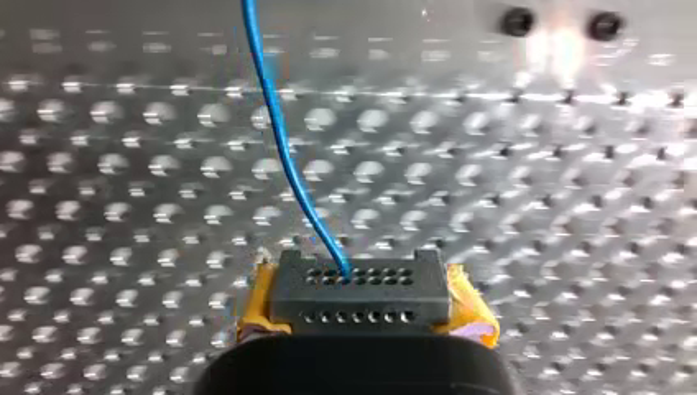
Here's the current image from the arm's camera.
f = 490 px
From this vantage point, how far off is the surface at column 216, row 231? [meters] Estimated at 0.204 meters.
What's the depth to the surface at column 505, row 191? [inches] About 7.7 inches.
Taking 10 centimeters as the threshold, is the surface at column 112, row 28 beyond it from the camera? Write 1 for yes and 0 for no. 1
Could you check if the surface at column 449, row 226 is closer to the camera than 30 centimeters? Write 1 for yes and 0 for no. 1
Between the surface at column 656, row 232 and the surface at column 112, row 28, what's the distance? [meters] It comes to 0.223 meters.
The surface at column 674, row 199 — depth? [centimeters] The camera is 19.6 centimeters from the surface at column 674, row 199.
